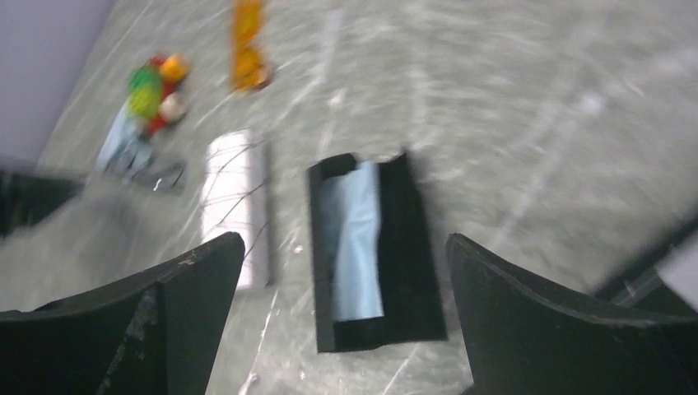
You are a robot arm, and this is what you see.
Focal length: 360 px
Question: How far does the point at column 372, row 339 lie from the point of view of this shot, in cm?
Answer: 28.3cm.

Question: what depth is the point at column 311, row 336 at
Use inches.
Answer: 12.5in.

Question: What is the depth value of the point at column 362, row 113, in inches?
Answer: 14.4in.

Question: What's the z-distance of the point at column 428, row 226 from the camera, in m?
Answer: 0.306m.

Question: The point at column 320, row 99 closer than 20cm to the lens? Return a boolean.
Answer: False

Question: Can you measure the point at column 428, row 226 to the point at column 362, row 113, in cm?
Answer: 13.7cm.

